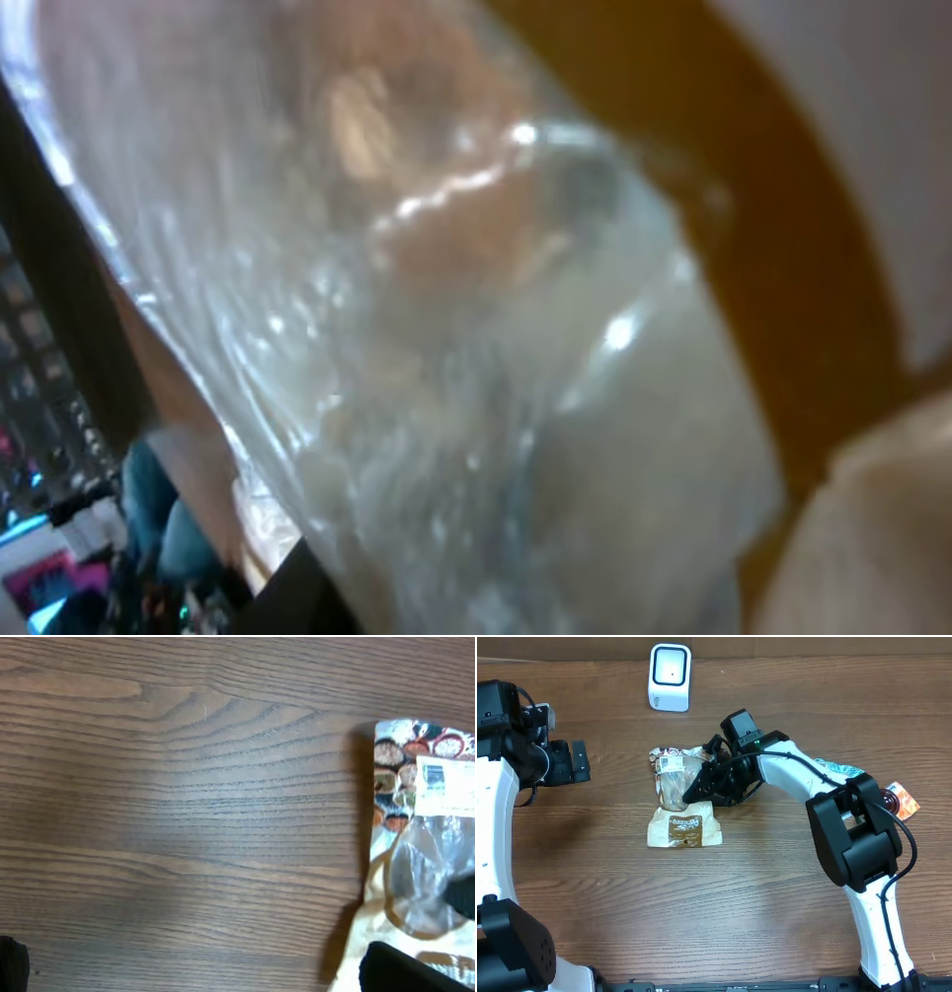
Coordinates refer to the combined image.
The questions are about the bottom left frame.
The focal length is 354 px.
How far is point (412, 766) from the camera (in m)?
0.254
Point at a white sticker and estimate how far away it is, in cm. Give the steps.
Position in the image: (449, 785)
Opposite edges: (452, 815), (453, 760)
Span in pixels = √((453 − 452)² + (815 − 760)²) = 55 px
True span ≈ 4.1 cm
Depth = focal length × true span ÷ span in pixels = 354 × 4.1 ÷ 55 = 26.4 cm
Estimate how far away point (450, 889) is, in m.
0.264
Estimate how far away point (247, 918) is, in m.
0.274
